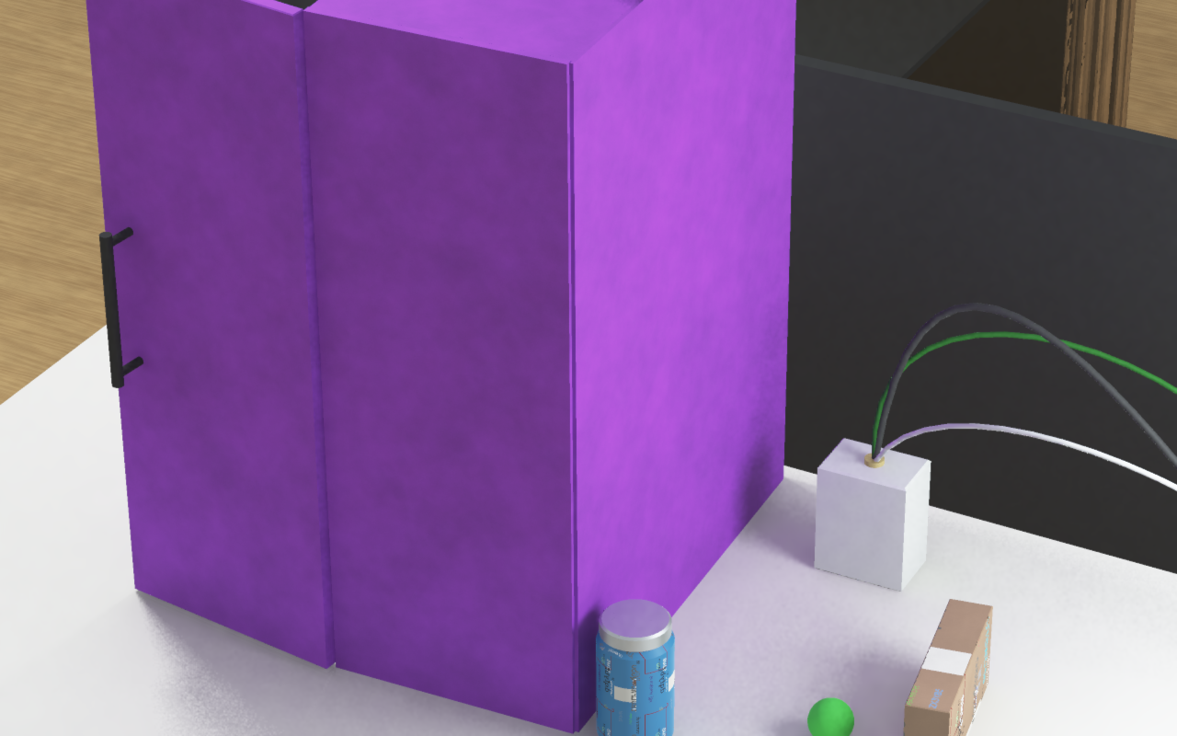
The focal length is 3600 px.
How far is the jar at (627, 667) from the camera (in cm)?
304.6
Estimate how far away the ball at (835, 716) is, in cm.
304.0
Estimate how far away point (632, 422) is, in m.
3.036
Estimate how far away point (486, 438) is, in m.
2.966
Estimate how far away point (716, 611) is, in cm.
323.6
